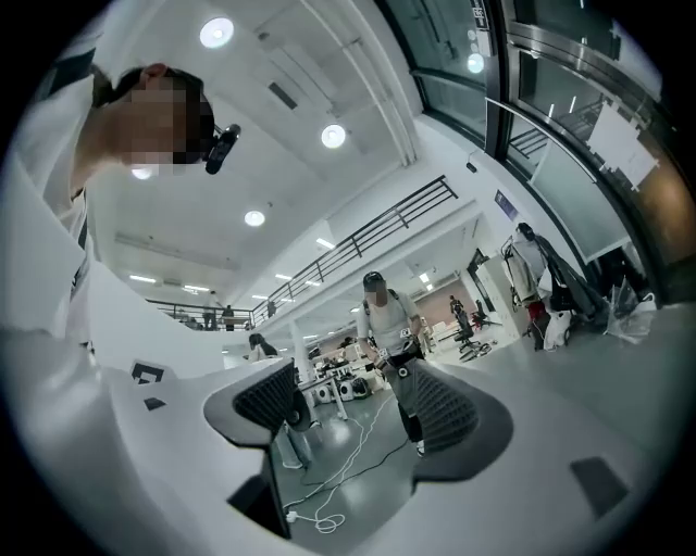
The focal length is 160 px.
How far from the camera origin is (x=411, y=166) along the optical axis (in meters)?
3.824

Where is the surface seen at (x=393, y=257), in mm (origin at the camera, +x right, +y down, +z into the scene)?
(855, -490, 3446)

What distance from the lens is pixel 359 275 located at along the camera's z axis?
3776 millimetres

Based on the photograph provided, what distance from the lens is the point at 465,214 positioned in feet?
9.128

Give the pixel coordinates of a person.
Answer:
(390, 325)

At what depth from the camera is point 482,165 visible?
1.807m

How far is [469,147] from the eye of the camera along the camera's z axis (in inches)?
75.33

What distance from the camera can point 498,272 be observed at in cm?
267.2

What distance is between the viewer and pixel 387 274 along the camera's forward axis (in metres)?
3.928

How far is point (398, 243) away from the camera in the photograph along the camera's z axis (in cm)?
336.0
